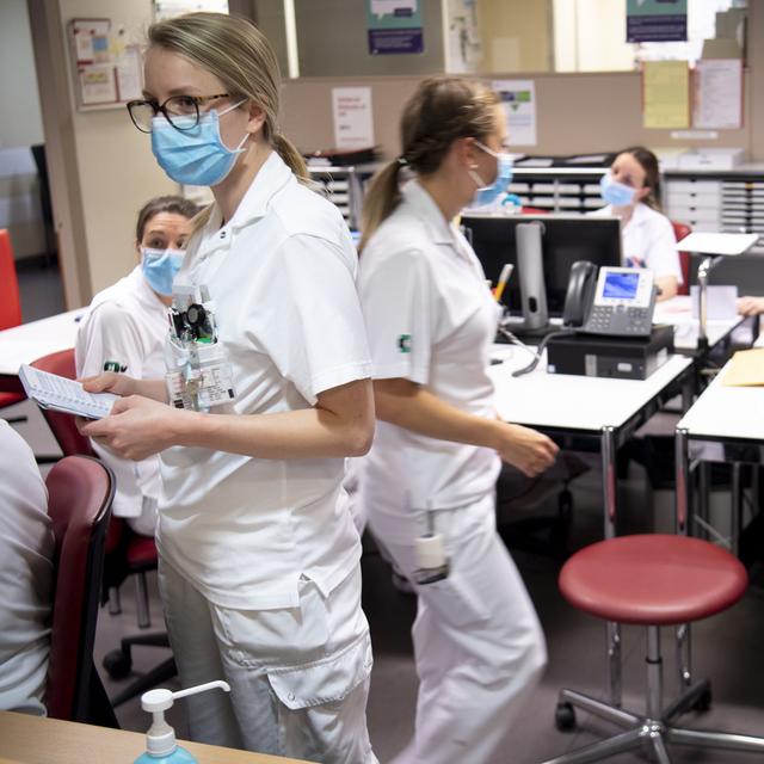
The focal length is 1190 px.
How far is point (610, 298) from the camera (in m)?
3.48
